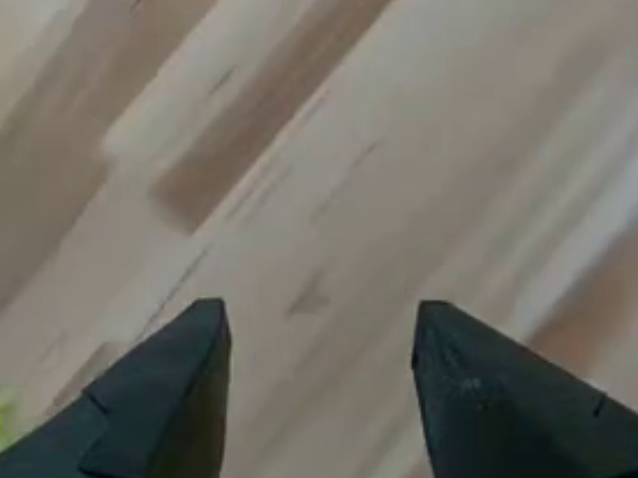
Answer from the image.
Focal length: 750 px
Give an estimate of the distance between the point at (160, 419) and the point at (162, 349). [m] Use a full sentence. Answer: The vector from the point at (160, 419) to the point at (162, 349) has a length of 0.017 metres.
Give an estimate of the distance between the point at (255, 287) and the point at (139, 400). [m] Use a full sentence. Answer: The vector from the point at (255, 287) to the point at (139, 400) has a length of 0.142 metres.
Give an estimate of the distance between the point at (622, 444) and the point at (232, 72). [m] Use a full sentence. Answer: The vector from the point at (622, 444) to the point at (232, 72) has a length of 0.179 metres.
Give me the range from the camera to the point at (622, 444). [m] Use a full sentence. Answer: Looking through the camera, the point at (622, 444) is about 0.068 metres away.
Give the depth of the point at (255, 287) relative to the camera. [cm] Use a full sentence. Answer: The camera sees the point at (255, 287) at a depth of 21.4 centimetres.
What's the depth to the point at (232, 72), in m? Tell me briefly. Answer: The depth of the point at (232, 72) is 0.224 metres.
